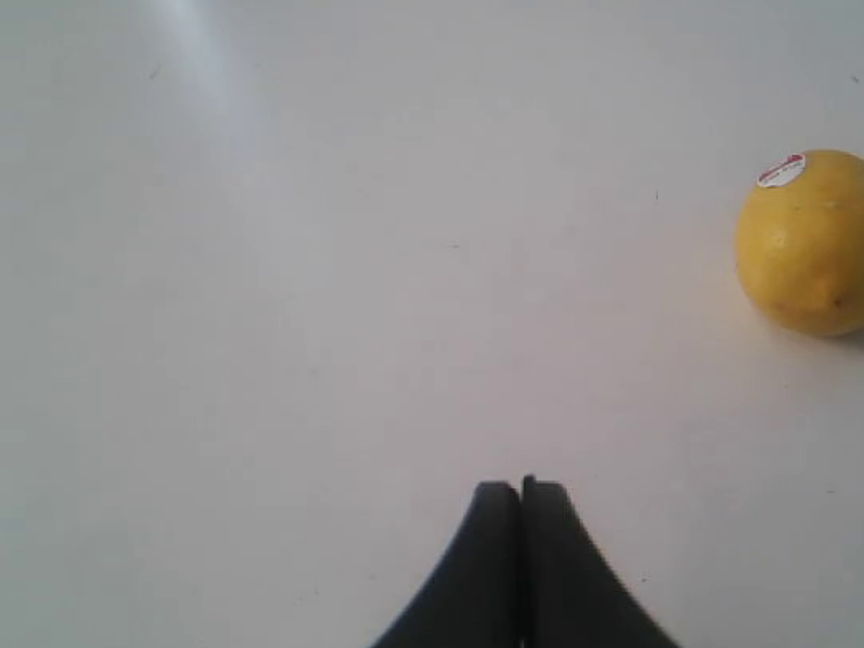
[request] Would a sideways shift to the camera's right take the gripper toward or away from the lemon?
[reply] Toward.
[request] Relative to the lemon, is a leftward gripper move in the camera view a move away from or toward it?
[reply] Away from.
